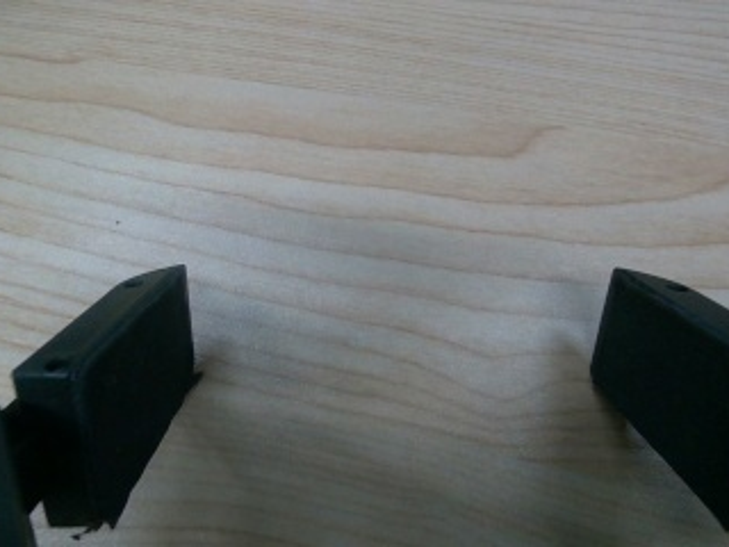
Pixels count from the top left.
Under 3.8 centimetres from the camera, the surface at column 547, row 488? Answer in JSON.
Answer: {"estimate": false}
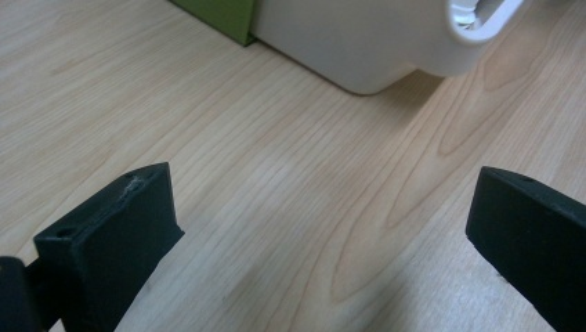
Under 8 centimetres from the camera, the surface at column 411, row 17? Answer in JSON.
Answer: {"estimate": false}
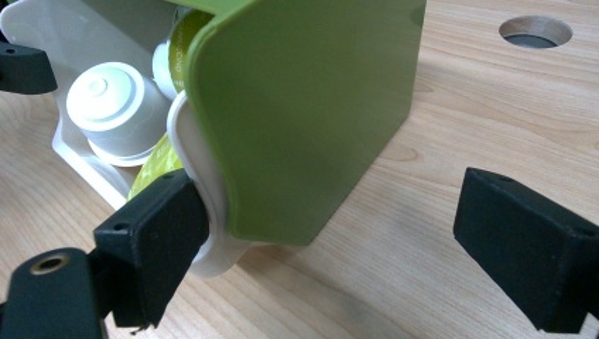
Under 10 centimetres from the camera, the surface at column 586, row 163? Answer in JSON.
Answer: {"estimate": false}
